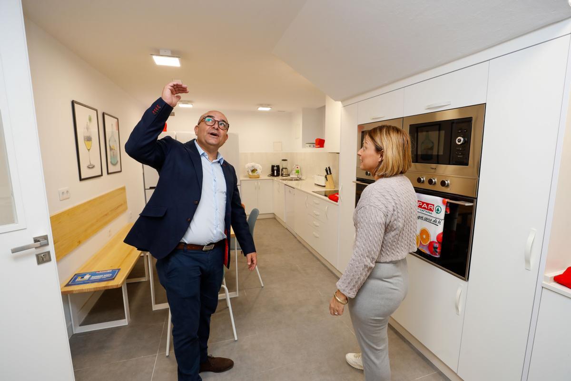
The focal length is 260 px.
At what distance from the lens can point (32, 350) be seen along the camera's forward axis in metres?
1.31

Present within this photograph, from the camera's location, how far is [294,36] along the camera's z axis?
7.02ft

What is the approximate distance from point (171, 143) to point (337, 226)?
2137 mm

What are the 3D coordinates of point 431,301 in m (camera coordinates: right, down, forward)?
(1.00, 0.75, 1.78)

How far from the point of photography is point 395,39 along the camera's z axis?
1654 millimetres

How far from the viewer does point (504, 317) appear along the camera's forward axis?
4.42 feet

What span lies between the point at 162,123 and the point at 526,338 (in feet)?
6.69

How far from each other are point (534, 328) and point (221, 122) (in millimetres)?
1892

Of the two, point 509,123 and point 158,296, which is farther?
point 158,296

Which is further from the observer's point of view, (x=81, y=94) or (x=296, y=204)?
(x=296, y=204)

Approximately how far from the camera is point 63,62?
7.36ft

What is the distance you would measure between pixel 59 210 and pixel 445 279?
289 cm

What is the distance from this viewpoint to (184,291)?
1.47m

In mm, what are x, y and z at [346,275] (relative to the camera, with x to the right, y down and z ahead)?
(287, 402, 1236)

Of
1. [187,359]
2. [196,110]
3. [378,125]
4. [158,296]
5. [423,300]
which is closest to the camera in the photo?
[187,359]

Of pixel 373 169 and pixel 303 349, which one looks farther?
pixel 303 349

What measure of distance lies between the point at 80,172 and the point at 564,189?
3.37m

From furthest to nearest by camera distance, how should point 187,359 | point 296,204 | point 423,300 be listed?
point 296,204
point 423,300
point 187,359

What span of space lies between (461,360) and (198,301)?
5.32 ft

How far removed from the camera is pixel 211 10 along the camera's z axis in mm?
1802

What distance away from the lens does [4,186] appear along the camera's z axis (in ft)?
4.10

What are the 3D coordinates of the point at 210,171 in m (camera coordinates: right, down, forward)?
(-0.45, -0.12, 1.56)

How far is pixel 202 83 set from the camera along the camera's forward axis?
3.64 metres
